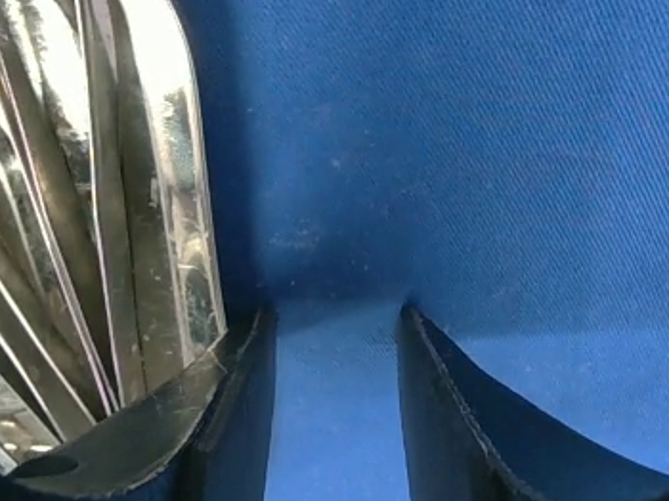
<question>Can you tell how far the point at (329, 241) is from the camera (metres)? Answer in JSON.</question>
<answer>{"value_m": 0.135}</answer>
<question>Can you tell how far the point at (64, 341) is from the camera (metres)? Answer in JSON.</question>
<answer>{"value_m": 0.153}</answer>
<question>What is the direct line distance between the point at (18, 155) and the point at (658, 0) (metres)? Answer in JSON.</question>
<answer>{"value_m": 0.103}</answer>
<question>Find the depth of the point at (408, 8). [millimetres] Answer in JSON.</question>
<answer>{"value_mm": 108}</answer>
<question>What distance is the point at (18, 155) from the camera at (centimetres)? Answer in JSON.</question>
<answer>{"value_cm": 12.6}</answer>
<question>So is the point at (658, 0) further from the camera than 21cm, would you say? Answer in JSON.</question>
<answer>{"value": false}</answer>
